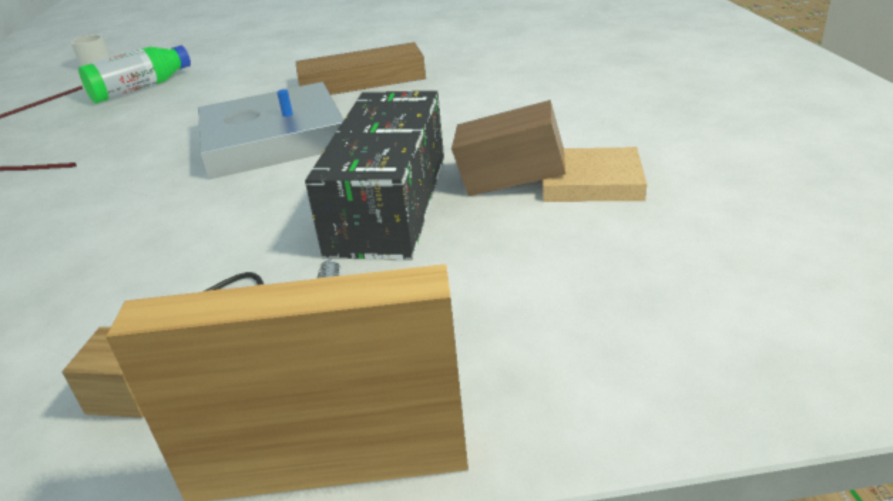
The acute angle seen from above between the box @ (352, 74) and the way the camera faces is 80°.
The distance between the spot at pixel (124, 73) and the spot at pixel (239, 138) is 11.9in.
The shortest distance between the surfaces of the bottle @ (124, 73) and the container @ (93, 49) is 4.3in.
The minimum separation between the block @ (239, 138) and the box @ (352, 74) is 1.2in.
